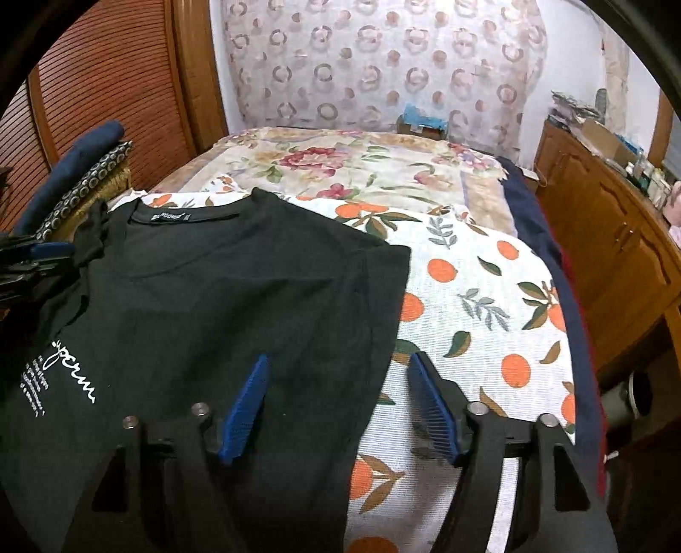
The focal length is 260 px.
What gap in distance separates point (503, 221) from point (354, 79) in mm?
1386

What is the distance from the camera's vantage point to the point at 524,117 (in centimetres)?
115.2

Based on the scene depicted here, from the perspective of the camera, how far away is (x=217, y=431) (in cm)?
6.4

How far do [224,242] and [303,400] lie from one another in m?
0.133

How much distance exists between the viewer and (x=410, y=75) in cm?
124.0

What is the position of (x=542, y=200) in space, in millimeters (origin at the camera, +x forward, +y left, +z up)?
(1302, -1295, 583)

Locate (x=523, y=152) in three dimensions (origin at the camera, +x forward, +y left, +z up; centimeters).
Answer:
(133.1, -123.0, 93.8)

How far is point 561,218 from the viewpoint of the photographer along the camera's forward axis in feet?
3.578

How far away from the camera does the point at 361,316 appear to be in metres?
0.139

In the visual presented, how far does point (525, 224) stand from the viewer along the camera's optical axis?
2.383 ft

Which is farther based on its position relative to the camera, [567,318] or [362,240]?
[567,318]

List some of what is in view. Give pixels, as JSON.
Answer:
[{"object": "black T-shirt", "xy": [221, 306]}, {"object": "wooden cabinet", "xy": [605, 238]}]

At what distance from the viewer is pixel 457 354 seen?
12.7 centimetres

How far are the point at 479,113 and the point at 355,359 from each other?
1.849m

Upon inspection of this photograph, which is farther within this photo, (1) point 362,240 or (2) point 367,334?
(1) point 362,240

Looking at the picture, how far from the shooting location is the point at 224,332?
13.4 cm

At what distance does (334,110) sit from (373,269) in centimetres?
187.1

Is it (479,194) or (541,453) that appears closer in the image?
(541,453)
